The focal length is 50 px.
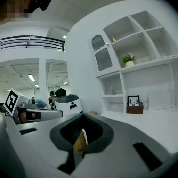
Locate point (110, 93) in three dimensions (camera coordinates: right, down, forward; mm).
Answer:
(263, 57, 616)

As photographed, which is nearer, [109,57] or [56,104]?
[109,57]

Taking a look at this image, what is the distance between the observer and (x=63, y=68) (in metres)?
2.557

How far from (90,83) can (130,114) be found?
0.852 m

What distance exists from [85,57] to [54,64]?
178.3 centimetres

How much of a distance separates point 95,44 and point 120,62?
425 millimetres

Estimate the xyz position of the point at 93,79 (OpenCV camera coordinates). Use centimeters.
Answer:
(8.7, -18.9, 102.7)

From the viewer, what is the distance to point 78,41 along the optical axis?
1178mm

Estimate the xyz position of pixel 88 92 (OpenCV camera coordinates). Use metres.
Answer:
(-0.019, 0.082, 1.179)

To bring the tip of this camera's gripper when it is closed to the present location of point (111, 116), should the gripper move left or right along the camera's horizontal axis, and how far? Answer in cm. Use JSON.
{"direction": "right", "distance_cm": 28.6}

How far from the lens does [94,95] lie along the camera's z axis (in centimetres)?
105.4

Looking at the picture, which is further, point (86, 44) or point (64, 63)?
point (64, 63)

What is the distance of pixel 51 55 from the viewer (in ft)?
4.599

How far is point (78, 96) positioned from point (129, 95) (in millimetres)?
1182

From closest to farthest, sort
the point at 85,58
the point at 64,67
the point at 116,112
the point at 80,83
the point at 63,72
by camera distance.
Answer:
the point at 116,112 < the point at 85,58 < the point at 80,83 < the point at 64,67 < the point at 63,72

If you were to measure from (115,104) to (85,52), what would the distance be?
1.257 m

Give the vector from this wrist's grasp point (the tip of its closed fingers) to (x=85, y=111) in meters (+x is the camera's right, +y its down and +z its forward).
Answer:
(-0.065, 0.536, 1.206)

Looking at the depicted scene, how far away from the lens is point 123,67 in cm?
59.1

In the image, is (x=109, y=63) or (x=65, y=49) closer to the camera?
(x=109, y=63)

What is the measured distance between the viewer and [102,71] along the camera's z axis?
1.956 ft

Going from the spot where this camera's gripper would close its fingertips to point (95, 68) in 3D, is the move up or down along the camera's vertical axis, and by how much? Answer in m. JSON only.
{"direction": "up", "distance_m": 0.326}

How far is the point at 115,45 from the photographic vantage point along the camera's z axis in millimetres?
471

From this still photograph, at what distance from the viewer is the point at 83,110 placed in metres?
1.360

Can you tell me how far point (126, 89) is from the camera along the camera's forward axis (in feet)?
2.146

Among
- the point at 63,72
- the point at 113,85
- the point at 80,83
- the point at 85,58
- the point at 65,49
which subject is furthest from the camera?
the point at 63,72

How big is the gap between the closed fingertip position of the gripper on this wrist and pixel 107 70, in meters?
0.561

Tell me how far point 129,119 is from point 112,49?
74.6 centimetres
